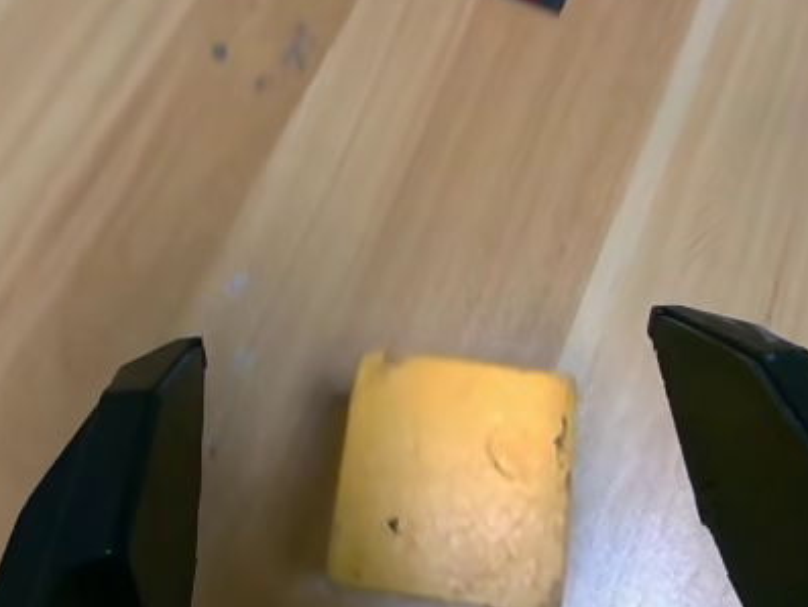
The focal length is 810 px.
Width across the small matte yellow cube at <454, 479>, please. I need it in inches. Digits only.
1.6

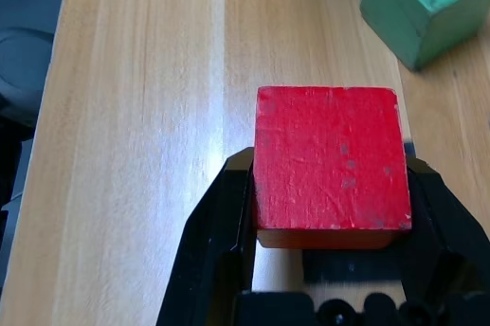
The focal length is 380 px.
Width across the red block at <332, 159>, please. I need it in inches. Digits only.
1.7

